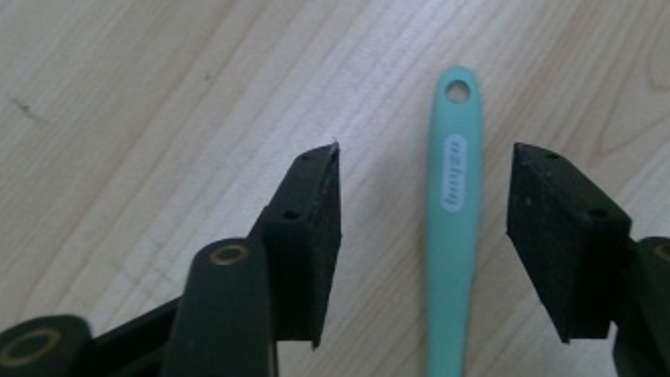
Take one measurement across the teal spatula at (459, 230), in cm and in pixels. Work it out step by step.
Physical span ≈ 1.7 cm
Edge pixels: (426, 230), (479, 231)
Apparent span = √((479 - 426)² + (231 - 230)²) = 53 px
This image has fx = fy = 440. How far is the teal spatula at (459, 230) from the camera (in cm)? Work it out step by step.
Distance from the camera = focal length · physical span / apparent span = 440 · 1.7 / 53 = 14.1 cm
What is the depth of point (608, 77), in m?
0.14
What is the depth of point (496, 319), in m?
0.15
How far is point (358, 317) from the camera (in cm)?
15.1
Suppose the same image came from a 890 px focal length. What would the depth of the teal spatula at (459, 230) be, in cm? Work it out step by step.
Distance from the camera = focal length · physical span / apparent span = 890 · 1.7 / 53 = 28.5 cm
